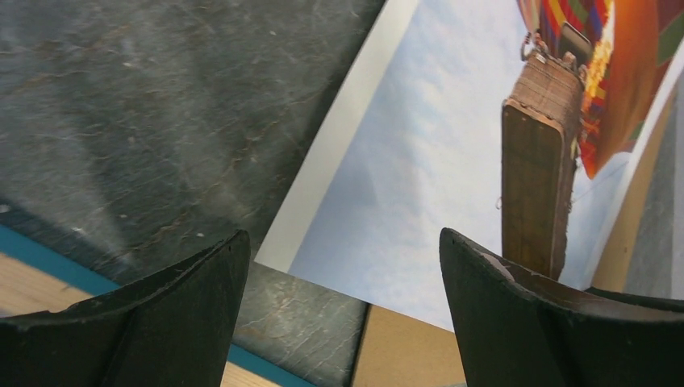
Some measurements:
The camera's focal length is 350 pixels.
the spot at pixel (414, 334) depth from viewpoint: 21.3 cm
nearest to cam (the spot at pixel (510, 286)|the spot at pixel (452, 349)): the spot at pixel (510, 286)
the spot at pixel (376, 50) depth: 16.6 cm
depth to the spot at pixel (177, 319): 8.6 cm
camera depth of the spot at pixel (582, 101): 26.6 cm
lens-to-spot at pixel (269, 216) distance: 16.1 cm
